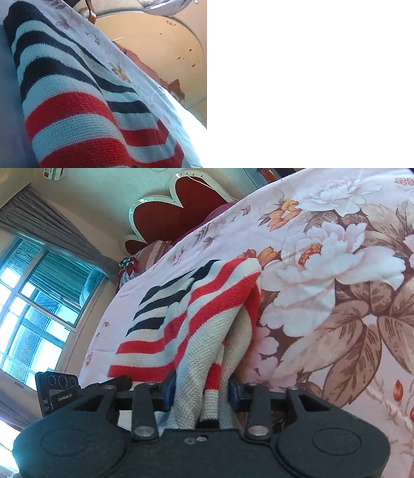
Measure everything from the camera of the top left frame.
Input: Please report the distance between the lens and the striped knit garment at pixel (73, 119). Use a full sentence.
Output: The distance between the camera and the striped knit garment at pixel (73, 119) comes out to 11.0 centimeters.
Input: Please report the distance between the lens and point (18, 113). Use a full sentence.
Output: The distance between the camera and point (18, 113) comes out to 15.5 centimeters.
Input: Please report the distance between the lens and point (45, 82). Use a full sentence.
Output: The distance between the camera and point (45, 82) comes out to 12.6 centimeters.
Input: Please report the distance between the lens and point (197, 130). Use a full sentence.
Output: The distance between the camera and point (197, 130) comes out to 86.8 centimeters.
